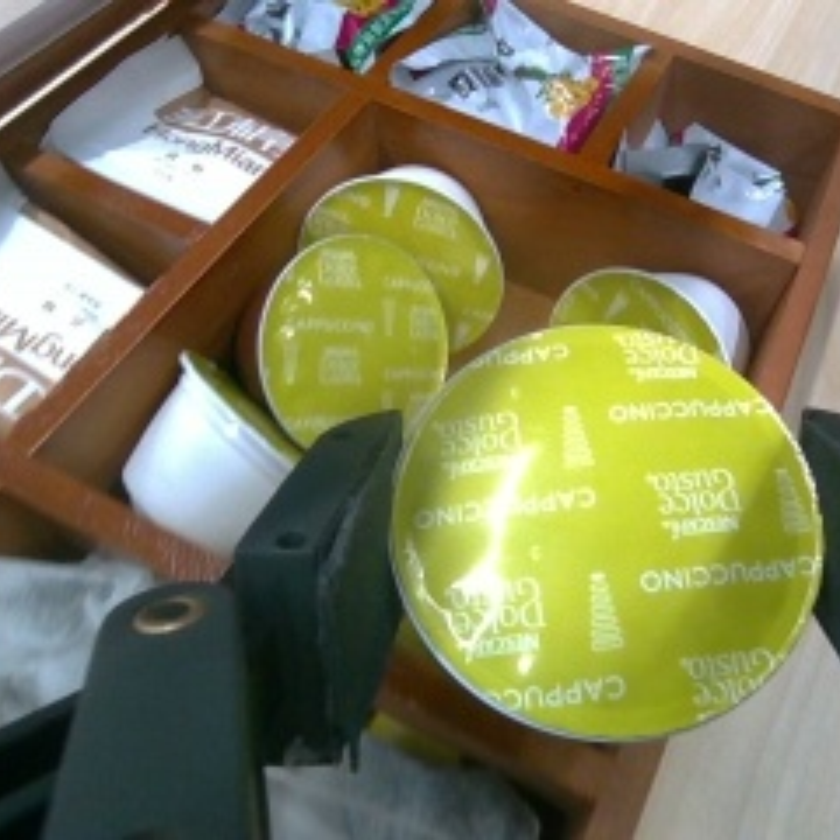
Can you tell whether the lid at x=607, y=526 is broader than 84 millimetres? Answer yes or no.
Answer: no
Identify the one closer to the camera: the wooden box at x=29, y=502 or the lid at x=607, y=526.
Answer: the lid
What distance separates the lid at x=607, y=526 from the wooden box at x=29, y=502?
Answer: ~113 millimetres
